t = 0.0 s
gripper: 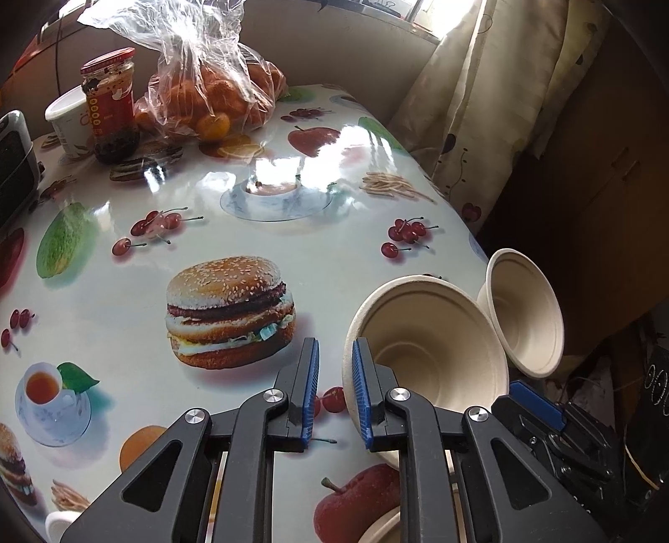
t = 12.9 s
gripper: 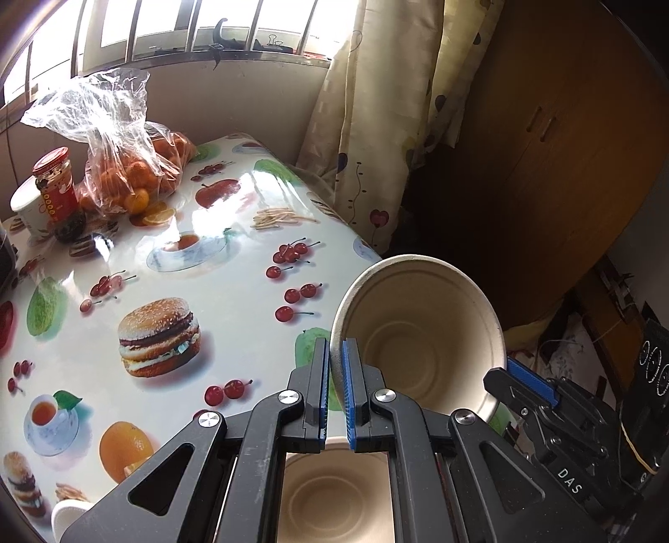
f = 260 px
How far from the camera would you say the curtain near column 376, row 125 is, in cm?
approximately 42.5 cm
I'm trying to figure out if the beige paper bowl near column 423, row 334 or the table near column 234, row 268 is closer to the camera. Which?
the beige paper bowl
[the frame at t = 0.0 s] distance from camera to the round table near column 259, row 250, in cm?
approximately 19.9 cm
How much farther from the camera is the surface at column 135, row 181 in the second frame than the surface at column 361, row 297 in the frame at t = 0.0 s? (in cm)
6.2 cm
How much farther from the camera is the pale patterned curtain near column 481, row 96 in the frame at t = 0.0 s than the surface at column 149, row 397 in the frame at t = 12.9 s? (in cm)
12.9 cm
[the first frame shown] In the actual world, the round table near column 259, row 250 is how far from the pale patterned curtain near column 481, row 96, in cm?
approximately 44.1 cm
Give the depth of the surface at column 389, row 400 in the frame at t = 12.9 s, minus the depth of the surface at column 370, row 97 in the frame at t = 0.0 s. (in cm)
-42.8 cm
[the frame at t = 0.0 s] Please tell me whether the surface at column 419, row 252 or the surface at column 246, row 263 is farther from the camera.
the surface at column 419, row 252
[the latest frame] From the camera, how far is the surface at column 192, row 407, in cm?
approximately 18.3 cm
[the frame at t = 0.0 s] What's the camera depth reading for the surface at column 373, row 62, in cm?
approximately 41.8 cm
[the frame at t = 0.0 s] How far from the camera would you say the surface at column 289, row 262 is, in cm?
approximately 20.2 cm
